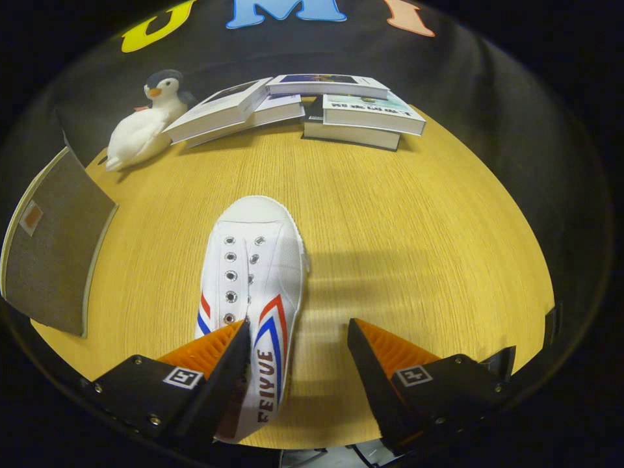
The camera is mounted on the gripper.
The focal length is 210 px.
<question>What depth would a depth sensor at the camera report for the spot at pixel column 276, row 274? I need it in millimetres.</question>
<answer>151 millimeters</answer>
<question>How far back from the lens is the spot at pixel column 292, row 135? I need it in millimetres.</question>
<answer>329 millimeters</answer>
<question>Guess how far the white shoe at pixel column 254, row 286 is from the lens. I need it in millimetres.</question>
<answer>145 millimeters</answer>
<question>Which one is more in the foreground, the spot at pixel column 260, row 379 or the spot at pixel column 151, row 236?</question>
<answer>the spot at pixel column 260, row 379</answer>
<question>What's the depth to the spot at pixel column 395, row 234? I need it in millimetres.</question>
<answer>218 millimeters</answer>
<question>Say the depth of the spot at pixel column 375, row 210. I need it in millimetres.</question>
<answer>236 millimeters</answer>
